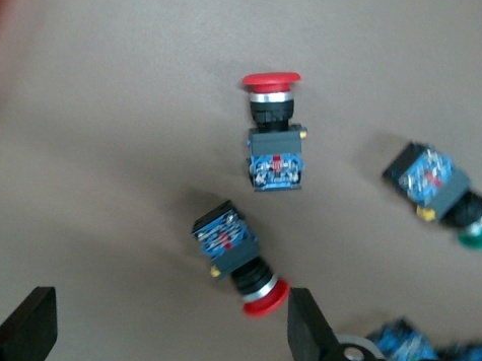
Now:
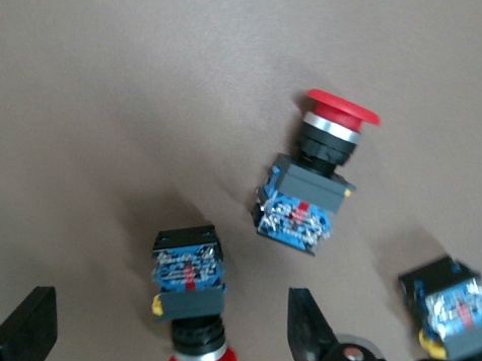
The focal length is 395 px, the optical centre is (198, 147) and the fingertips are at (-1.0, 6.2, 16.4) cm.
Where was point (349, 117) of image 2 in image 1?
[276, 84]
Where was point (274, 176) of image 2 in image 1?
[250, 147]
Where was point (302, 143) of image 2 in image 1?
[255, 116]
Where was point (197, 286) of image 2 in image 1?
[232, 244]
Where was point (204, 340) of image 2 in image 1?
[256, 278]
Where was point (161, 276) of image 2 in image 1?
[205, 248]
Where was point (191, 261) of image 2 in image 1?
[220, 229]
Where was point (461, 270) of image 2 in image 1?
[418, 148]
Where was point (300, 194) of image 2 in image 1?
[270, 151]
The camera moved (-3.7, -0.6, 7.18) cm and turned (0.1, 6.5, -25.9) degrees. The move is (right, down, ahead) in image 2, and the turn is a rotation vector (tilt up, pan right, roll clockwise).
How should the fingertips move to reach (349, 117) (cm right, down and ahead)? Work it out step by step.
Same point in image 1: (276, 84)
Lens distortion: small
Corrected for the turn = (276, 84) rotated by (-0.1, -6.5, 25.9) degrees = (251, 116)
Shift in x = 251 - 349 = -98 px
Pixels from centre = 251 - 198 = 53 px
Depth = (focal length * move right - pixels from centre * move ahead) / shift = (395 * (-3.7) - 53 * 7.18) / (-98) = (-1461.5 - 380.54) / (-98) = -1842.04 / (-98) = 18.8 cm
Right of the camera = (x - centre x) * depth / focal length = (349 - 198) * 18.8 / 395 = 7.2 cm
Down from the camera = (y - centre y) * depth / focal length = (117 - 147) * 18.8 / 395 = -1.4 cm
From the fingertips = (right, down, depth) - fingertips = (7.2, -1.4, 18.8) - (-1.0, 6.2, 16.4) = (8.2, -7.6, 2.4) cm
Between the fingers? no
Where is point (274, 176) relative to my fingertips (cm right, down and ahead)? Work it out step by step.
Same point in image 1: (250, 147)
Lens distortion: small
Corrected for the turn = (250, 147) rotated by (-0.1, -6.5, 25.9) degrees = (201, 160)
Shift in x = 201 - 274 = -73 px
Pixels from centre = 201 - 198 = 3 px
Depth = (focal length * move right - pixels from centre * move ahead) / shift = (395 * (-3.7) - 3 * 7.18) / (-73) = (-1461.5 - 21.54) / (-73) = -1483.04 / (-73) = 20.3 cm
Right of the camera = (x - centre x) * depth / focal length = (274 - 198) * 20.3 / 395 = 3.9 cm
Down from the camera = (y - centre y) * depth / focal length = (176 - 147) * 20.3 / 395 = 1.5 cm
From the fingertips = (right, down, depth) - fingertips = (3.9, 1.5, 20.3) - (-1.0, 6.2, 16.4) = (4.9, -4.7, 3.9) cm
Between the fingers? no
